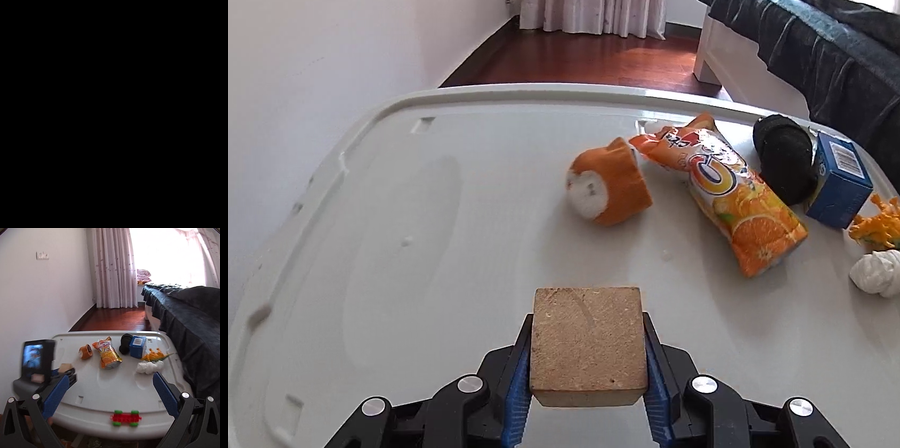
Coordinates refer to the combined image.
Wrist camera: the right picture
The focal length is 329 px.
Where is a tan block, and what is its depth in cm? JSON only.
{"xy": [589, 344], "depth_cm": 9.6}
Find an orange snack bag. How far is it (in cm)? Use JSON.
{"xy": [736, 197], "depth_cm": 19.5}
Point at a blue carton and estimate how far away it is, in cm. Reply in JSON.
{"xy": [840, 180], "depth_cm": 19.5}
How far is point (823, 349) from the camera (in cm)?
16.2
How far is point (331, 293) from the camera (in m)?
0.168
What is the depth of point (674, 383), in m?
0.079
